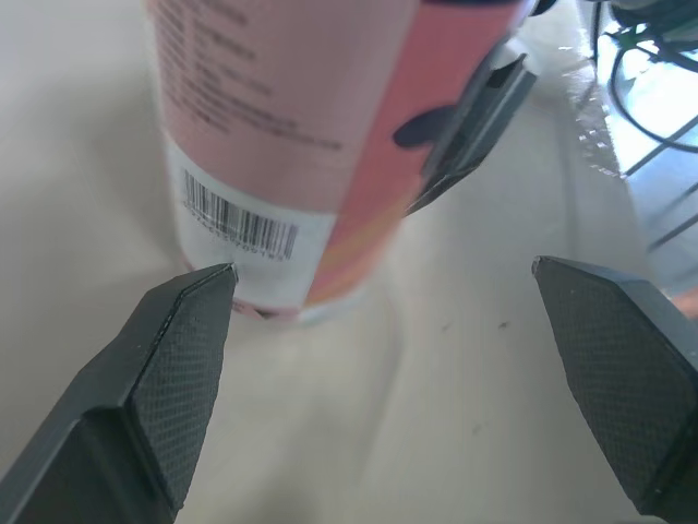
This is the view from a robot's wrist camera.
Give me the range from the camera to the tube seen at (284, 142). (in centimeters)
7.3 centimeters
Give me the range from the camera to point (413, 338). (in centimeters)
14.7 centimeters
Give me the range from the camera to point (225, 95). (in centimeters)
6.9 centimeters
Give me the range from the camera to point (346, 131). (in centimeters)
7.1 centimeters
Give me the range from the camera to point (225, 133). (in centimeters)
7.5 centimeters
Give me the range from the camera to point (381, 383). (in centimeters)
13.3 centimeters
